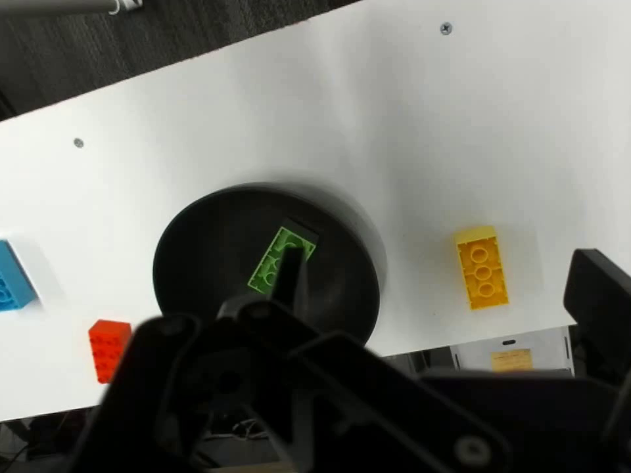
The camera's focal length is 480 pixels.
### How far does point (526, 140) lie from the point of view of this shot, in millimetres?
345 mm

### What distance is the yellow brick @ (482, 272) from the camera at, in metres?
0.385 m

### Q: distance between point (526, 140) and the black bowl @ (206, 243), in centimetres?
26.1 cm

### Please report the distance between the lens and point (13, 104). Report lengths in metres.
1.413 m

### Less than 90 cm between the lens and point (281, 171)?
yes

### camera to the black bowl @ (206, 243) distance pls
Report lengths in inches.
15.8 in

